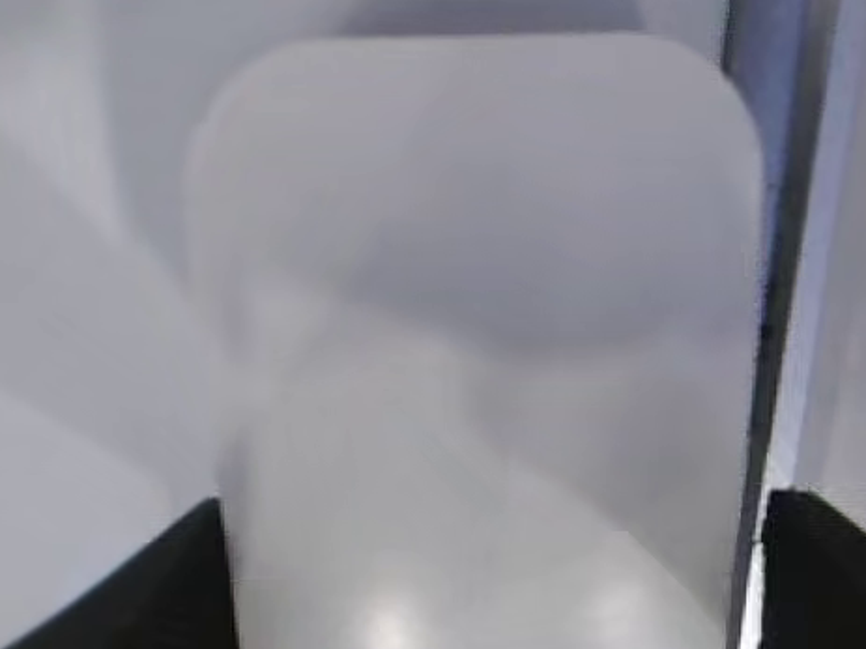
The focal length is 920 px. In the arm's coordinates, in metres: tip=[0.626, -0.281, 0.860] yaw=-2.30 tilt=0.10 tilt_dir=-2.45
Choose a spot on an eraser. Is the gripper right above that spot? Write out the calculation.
Eraser: pixel (481, 414)
Going straight down, the gripper lands at: (504, 551)
Error right in the image ≈ -0.003 m
Error up in the image ≈ 0.020 m
Image right, in the arm's axes = (cos(yaw), sin(yaw)) = (cos(-2.30), sin(-2.30)) = (-0.666, -0.746)
Image up, in the arm's axes = (-sin(yaw), cos(yaw)) = (0.746, -0.666)
Move = error right × image right + error up × image up = -0.003 × (-0.666, -0.746) + 0.020 × (0.746, -0.666) = (0.017, -0.011) m
Goal = tip + move = (0.626, -0.281) + (0.017, -0.011) = (0.643, -0.292) m
Distance to move = √(0.017² + (-0.011)²) = 0.02025 m
Lined up (within 0.02 m)? 0.02025 ≥ 0.02, so no
